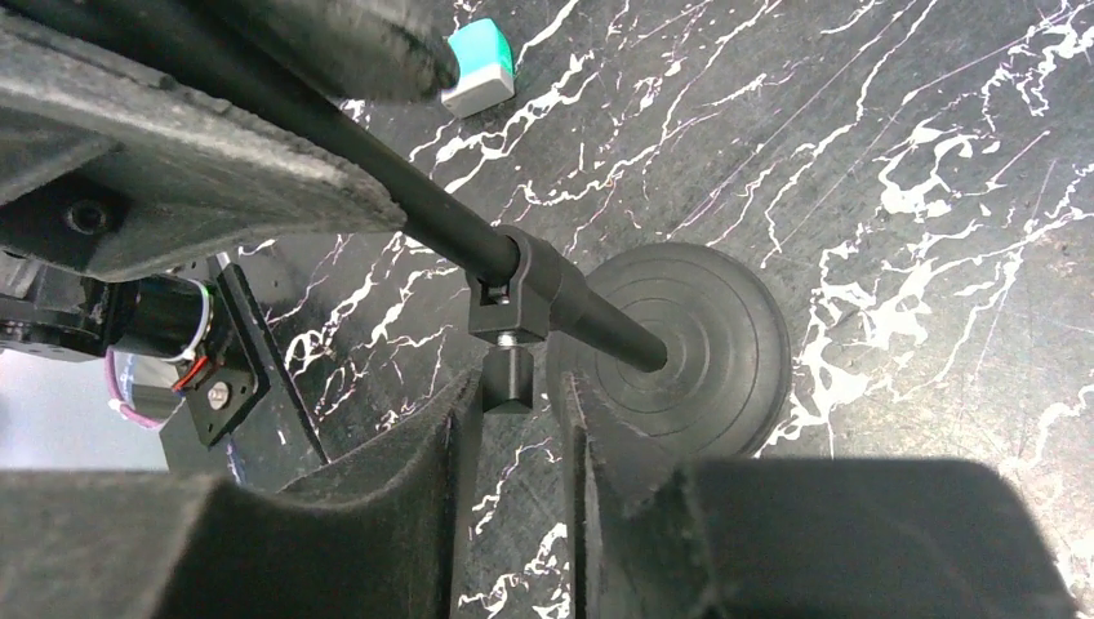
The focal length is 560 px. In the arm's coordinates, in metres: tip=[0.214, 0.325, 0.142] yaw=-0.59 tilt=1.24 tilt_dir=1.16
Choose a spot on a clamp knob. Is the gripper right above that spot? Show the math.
Clamp knob: pixel (510, 374)
Where the gripper would land: (658, 430)
Offset right in the picture ≈ 0.007 m (as if seen from straight overhead; perspective puts the point's pixel left of the landing spot)
Offset up in the picture ≈ -0.002 m
Picture right, in the arm's axes = (cos(yaw), sin(yaw)) = (cos(-0.59), sin(-0.59)) = (0.831, -0.556)
Picture up, in the arm's axes = (-sin(yaw), cos(yaw)) = (0.556, 0.831)
Move = offset right × picture right + offset up × picture up = 0.007 × (0.831, -0.556) + (-0.002) × (0.556, 0.831) = (0.005, -0.006) m
New position = tip + move = (0.214, 0.325) + (0.005, -0.006) = (0.219, 0.319) m
Length of the move = √(0.005² + (-0.006)²) = 0.008 m
Lined up (within 0.02 m)? 0.008 < 0.02, so yes
